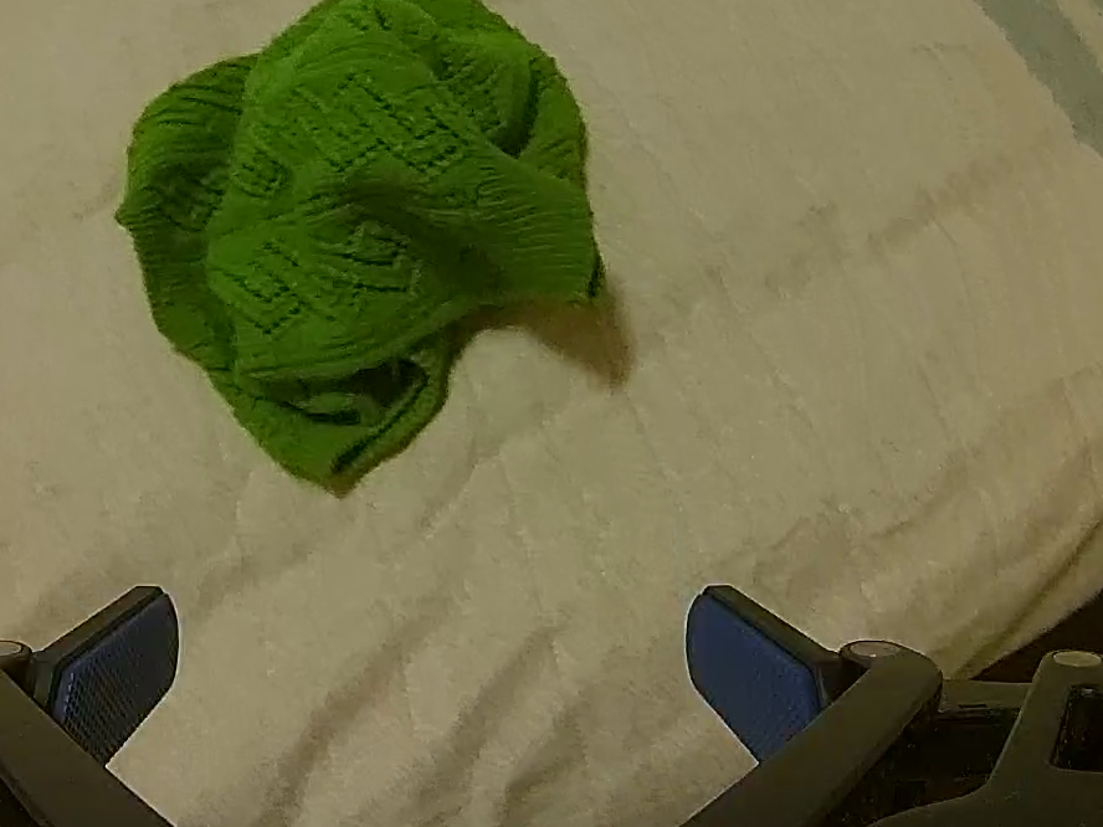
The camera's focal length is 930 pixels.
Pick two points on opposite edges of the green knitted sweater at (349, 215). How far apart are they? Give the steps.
Physical size ≈ 25.1 cm
Edges: (180, 351), (548, 57)
Apparent size = √((548 - 180)² + (351 - 57)²) = 471 px
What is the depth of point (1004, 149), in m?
0.41
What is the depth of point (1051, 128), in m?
0.41
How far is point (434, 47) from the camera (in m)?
0.44
